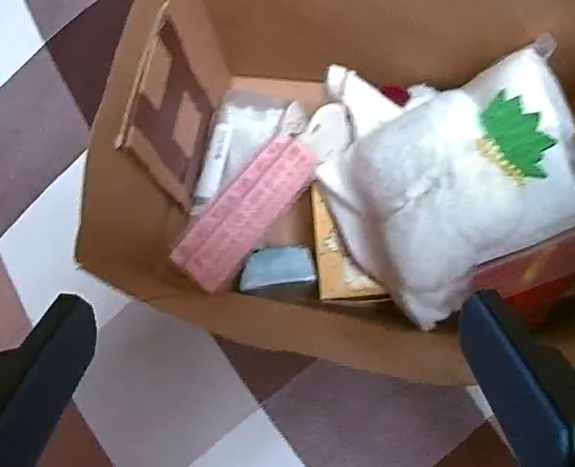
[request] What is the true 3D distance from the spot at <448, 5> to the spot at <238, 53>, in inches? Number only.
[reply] 4.9
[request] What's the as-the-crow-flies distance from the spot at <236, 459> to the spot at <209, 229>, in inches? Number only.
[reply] 6.3
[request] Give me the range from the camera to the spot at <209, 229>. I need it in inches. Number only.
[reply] 8.2
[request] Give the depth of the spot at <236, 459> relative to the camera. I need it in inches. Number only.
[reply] 11.1
